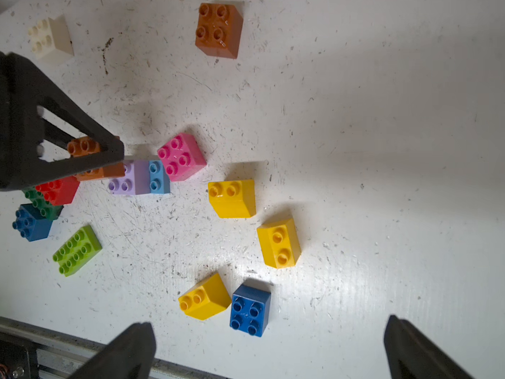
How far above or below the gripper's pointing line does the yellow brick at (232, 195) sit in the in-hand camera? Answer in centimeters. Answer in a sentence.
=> Nudge it 0.5 centimeters up.
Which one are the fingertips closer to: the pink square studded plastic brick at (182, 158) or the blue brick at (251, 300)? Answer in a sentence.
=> My pick is the blue brick.
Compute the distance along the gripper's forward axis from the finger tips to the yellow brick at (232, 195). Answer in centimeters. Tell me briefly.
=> Estimated 11.3 centimeters.
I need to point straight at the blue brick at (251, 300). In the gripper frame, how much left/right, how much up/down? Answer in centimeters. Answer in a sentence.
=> To center the blue brick at (251, 300) on the tool axis, the gripper moves 1.3 centimeters left and 8.2 centimeters down.
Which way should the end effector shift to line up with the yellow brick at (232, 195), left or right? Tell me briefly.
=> Should be left.
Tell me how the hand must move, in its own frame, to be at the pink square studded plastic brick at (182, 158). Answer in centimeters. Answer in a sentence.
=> You'd move 7.6 centimeters left, 2.3 centimeters up and 14.8 centimeters forward.
